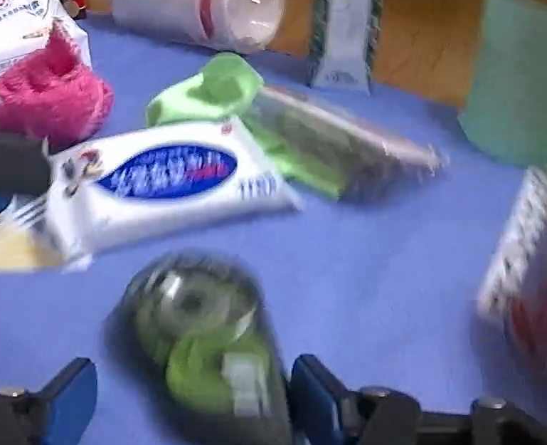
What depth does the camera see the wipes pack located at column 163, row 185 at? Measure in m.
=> The wipes pack located at column 163, row 185 sits about 0.227 m away.
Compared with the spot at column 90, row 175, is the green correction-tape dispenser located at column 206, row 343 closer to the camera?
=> Yes
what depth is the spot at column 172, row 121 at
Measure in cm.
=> The spot at column 172, row 121 sits about 26.5 cm away.
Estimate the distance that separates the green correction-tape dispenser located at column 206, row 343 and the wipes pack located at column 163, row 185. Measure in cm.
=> approx 11.2 cm
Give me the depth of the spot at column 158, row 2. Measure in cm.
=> 43.3 cm.
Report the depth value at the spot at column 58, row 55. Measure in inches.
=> That's 9.9 in.
